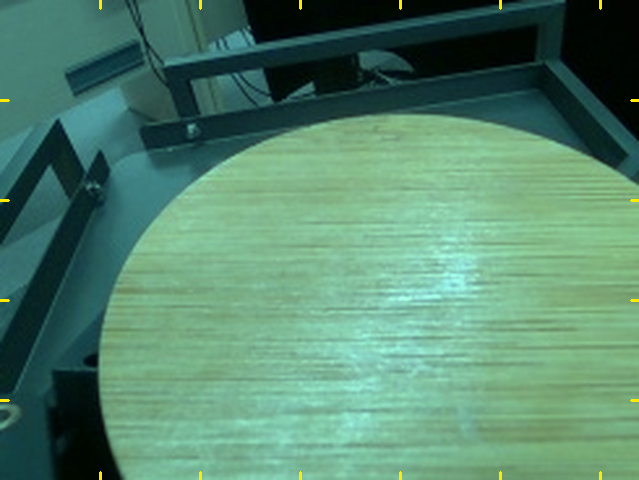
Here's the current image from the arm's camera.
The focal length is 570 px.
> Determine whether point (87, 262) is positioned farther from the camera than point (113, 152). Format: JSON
{"answer": false}
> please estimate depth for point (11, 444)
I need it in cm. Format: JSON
{"answer_cm": 6.5}
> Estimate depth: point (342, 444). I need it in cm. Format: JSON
{"answer_cm": 6.0}
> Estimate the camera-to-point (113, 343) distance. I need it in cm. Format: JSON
{"answer_cm": 7.0}
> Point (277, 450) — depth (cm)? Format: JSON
{"answer_cm": 6.0}
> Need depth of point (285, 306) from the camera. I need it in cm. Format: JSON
{"answer_cm": 7.2}
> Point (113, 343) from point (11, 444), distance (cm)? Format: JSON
{"answer_cm": 1.6}
